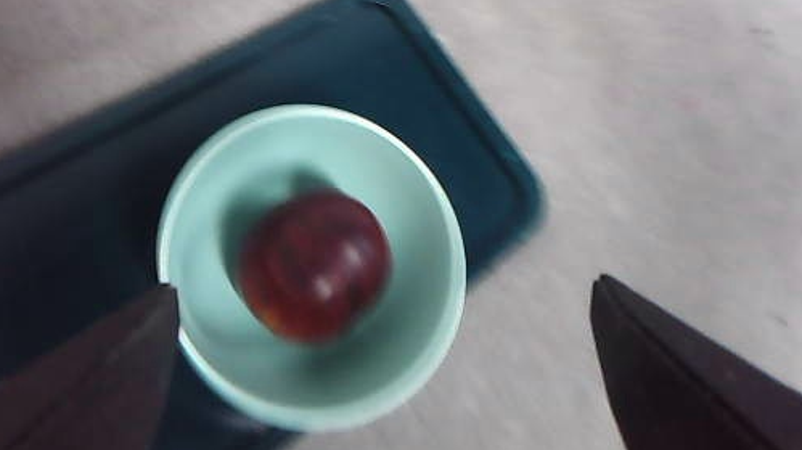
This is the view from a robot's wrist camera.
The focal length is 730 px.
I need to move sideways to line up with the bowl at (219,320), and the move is 7.3 centimeters to the left.
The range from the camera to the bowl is 31.2 centimeters.
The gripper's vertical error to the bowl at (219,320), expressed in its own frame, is 11.7 centimeters down.
